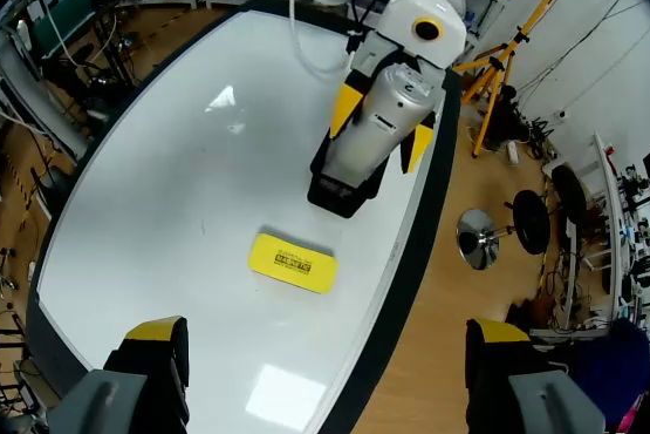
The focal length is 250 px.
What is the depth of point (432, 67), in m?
0.208
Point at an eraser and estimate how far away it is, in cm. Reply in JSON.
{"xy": [292, 263], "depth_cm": 30.2}
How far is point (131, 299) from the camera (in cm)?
26.7
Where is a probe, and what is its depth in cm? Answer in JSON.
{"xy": [391, 104], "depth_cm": 16.2}
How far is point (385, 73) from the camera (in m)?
0.157
